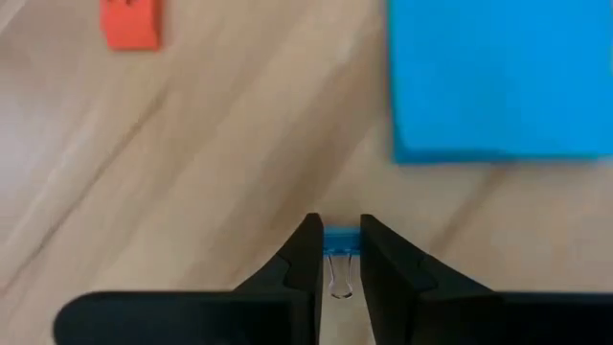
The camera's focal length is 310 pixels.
the depth at the small blue clip near (335, 236)? About 4 inches
